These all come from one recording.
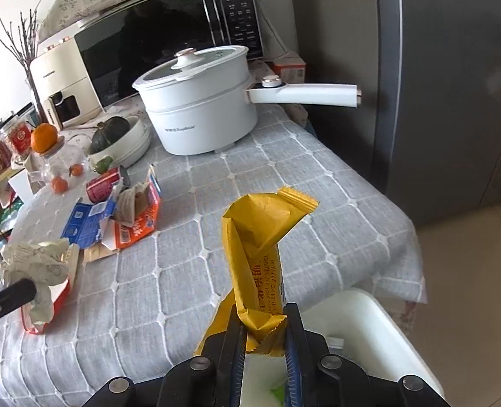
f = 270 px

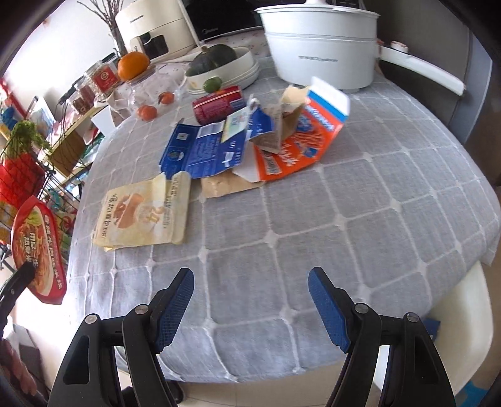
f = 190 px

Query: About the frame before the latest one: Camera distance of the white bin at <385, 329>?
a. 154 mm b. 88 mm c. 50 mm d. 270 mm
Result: d. 270 mm
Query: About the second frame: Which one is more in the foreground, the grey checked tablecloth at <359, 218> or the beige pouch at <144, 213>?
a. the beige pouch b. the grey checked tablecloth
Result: b. the grey checked tablecloth
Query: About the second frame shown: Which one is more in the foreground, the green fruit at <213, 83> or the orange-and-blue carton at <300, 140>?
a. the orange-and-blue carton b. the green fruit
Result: a. the orange-and-blue carton
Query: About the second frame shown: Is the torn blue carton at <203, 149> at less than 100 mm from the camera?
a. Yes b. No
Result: b. No
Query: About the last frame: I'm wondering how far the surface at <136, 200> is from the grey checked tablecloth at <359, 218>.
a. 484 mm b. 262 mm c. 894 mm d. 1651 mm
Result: b. 262 mm
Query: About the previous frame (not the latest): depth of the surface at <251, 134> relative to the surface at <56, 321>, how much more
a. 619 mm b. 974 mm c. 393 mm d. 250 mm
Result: d. 250 mm
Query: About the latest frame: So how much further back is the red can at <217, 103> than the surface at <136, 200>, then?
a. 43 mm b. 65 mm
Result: a. 43 mm
